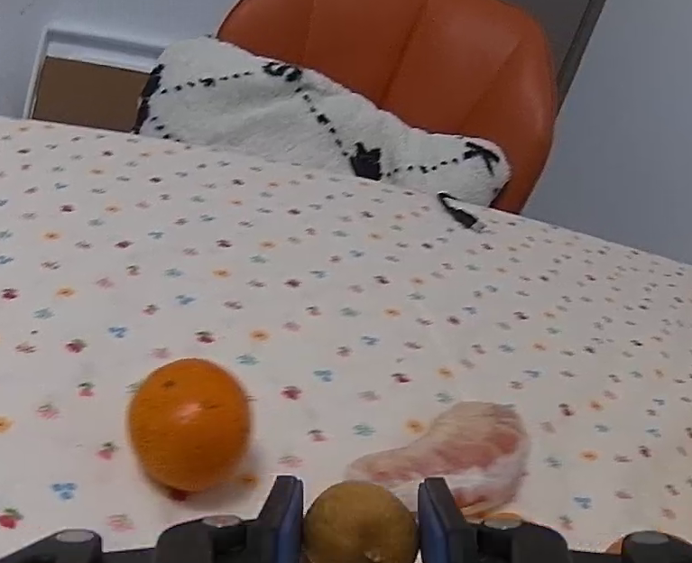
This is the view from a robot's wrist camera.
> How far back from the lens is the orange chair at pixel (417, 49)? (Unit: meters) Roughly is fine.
Around 0.91 m.
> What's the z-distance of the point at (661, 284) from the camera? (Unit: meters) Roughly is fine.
Around 0.52 m.
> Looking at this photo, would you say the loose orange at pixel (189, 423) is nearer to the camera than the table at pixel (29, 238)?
Yes.
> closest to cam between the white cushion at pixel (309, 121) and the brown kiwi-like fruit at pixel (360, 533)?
The brown kiwi-like fruit.
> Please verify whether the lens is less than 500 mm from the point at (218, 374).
Yes.
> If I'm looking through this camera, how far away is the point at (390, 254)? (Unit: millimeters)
Around 403 mm.
